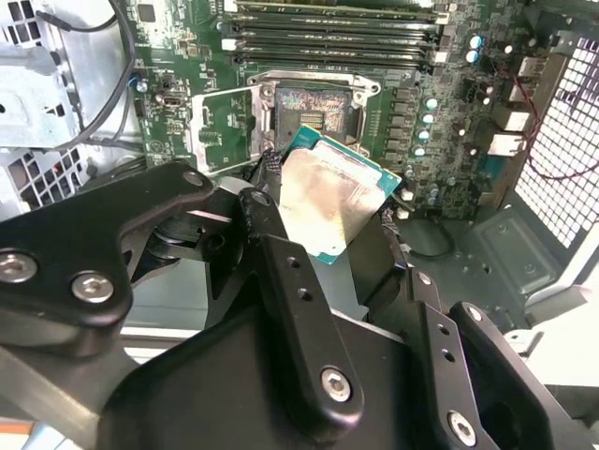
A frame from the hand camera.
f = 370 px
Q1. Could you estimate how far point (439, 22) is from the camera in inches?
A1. About 9.6 inches.

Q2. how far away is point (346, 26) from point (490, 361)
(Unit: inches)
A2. About 9.4 inches.

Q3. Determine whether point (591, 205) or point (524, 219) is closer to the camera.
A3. Point (591, 205).

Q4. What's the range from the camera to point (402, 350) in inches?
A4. About 3.5 inches.

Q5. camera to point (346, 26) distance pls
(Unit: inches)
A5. About 10.2 inches.

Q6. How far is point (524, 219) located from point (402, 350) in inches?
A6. About 9.5 inches.

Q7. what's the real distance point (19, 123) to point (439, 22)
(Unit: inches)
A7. About 10.8 inches.

